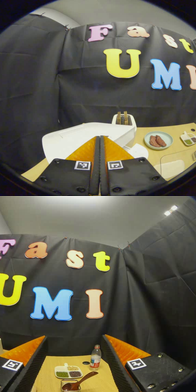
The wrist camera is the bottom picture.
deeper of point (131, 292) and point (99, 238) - point (99, 238)
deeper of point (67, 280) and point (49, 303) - point (67, 280)
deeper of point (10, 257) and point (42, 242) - point (42, 242)
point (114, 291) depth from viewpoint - 109.4 centimetres
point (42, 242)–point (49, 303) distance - 75.2 centimetres
